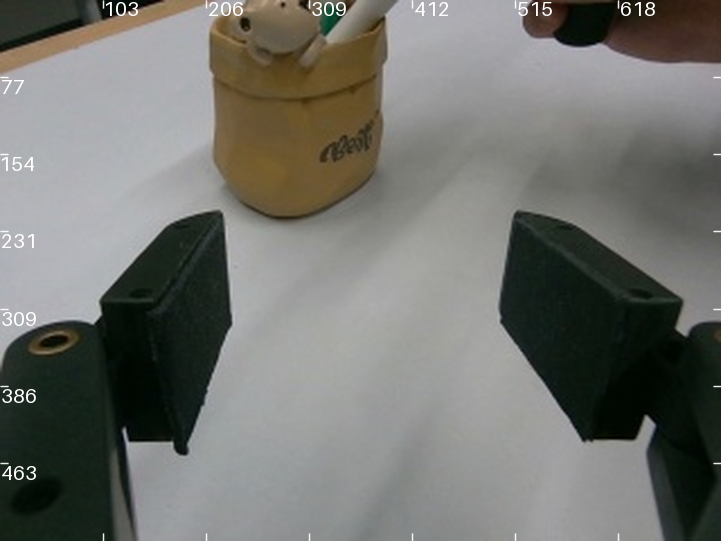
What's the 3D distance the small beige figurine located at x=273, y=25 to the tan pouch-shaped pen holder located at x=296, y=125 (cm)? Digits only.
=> 4.3
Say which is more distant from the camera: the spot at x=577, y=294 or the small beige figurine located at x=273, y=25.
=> small beige figurine located at x=273, y=25
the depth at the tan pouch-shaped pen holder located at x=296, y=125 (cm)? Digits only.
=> 20.3
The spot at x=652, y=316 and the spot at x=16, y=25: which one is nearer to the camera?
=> spot at x=652, y=316
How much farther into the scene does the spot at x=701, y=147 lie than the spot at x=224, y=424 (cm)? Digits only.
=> 13.1
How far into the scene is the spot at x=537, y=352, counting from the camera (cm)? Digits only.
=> 9.5
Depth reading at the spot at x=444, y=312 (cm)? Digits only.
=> 19.9
